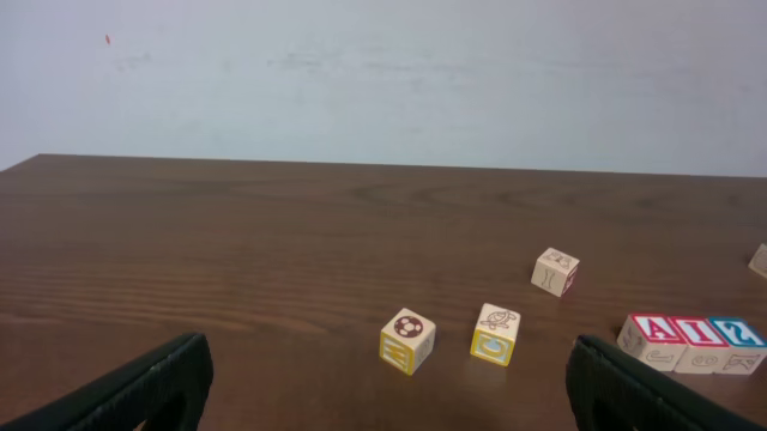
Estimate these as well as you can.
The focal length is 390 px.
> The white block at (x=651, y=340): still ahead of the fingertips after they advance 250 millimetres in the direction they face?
nope
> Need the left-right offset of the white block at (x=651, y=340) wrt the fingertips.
right: 194 millimetres
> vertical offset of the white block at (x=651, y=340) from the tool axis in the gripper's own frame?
down: 134 millimetres
